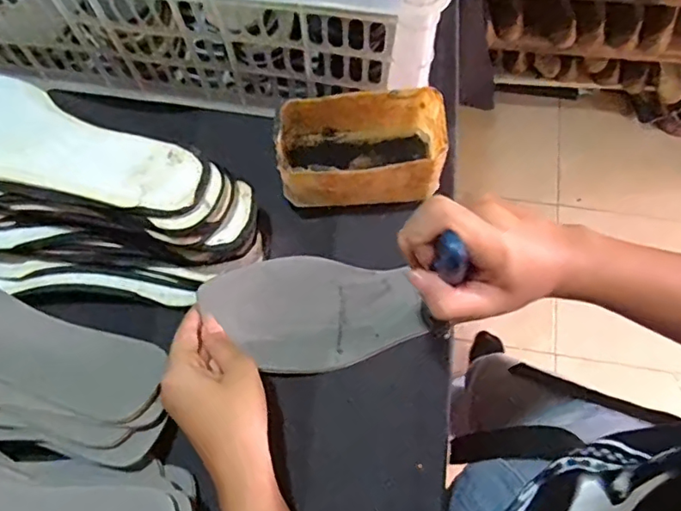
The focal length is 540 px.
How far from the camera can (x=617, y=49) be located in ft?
3.78

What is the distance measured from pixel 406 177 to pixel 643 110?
1383 mm

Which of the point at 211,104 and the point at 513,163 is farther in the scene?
the point at 513,163

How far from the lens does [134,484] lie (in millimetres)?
322

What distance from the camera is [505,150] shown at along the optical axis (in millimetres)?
1418

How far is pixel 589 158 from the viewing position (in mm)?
1435

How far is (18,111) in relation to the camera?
1.307 ft

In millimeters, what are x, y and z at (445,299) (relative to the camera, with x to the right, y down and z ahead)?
(55, 23, 277)

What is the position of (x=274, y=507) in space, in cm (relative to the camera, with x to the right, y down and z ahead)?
(-3.8, 14.8, 31.3)

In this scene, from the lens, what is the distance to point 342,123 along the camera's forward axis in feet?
1.43

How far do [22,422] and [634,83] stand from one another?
4.638 feet

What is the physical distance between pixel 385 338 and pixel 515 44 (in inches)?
38.38

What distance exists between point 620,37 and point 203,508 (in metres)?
1.20

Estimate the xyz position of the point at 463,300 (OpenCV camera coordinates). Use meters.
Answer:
(0.063, 0.023, 0.276)

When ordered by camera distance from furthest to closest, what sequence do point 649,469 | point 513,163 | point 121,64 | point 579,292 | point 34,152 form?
1. point 513,163
2. point 121,64
3. point 34,152
4. point 579,292
5. point 649,469

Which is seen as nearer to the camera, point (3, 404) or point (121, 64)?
point (3, 404)

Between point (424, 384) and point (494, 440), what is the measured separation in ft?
0.28

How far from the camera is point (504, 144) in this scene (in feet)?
4.64

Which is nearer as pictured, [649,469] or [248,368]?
[649,469]

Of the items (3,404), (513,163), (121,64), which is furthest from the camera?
(513,163)

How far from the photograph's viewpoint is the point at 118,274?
41.1 centimetres

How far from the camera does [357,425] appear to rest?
0.38m

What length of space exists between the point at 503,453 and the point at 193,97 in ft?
1.29
